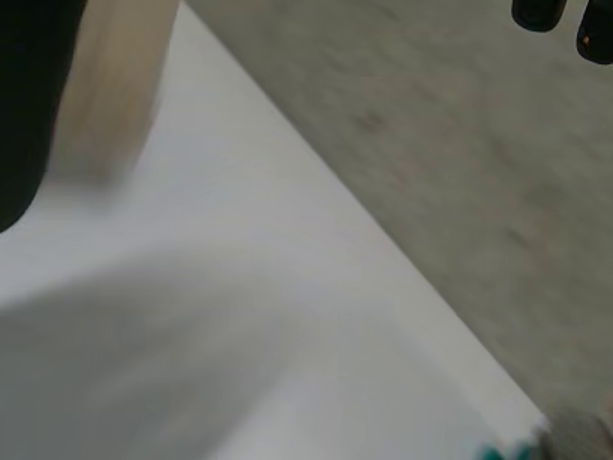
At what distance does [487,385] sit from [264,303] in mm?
314

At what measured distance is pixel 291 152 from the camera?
0.608 metres

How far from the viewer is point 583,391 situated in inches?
24.98

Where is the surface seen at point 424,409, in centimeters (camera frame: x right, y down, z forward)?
(8.4, 12.7, 41.9)

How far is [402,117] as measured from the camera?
64.7cm

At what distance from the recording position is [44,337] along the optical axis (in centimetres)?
22.3

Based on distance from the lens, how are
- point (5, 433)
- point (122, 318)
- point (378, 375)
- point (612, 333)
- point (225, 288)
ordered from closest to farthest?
point (5, 433) < point (122, 318) < point (225, 288) < point (378, 375) < point (612, 333)

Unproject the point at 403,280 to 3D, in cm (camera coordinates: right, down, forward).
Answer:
(9.9, 5.1, 59.6)

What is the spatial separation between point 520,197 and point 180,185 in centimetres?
39.6

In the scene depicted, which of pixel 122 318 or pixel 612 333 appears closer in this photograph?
pixel 122 318

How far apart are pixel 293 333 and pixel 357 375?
2.22 inches

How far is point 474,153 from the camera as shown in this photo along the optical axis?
2.064 ft

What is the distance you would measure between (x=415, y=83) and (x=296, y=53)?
144mm

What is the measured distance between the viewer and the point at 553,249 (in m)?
0.619

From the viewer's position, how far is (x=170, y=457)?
228 mm

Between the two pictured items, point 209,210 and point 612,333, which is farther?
point 612,333

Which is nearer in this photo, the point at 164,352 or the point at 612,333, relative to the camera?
the point at 164,352

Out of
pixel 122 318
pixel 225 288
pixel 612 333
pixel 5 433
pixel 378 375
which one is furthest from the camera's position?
pixel 612 333

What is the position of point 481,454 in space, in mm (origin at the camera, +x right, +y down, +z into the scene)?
(129, 165, 434)

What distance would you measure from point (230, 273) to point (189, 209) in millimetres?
47

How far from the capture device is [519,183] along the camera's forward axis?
2.031 ft

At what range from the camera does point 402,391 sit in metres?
0.413

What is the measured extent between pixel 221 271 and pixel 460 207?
377mm
